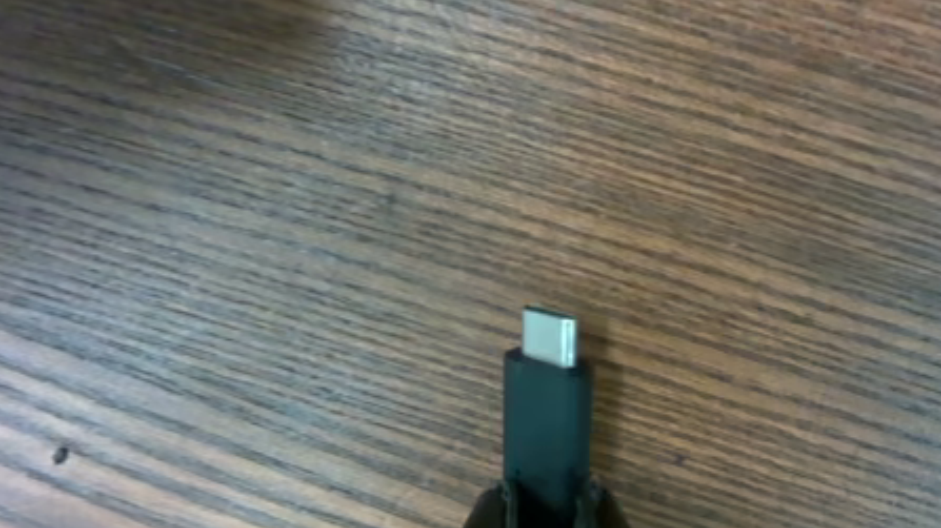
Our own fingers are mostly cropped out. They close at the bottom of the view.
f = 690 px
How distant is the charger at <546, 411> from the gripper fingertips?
1.7 cm
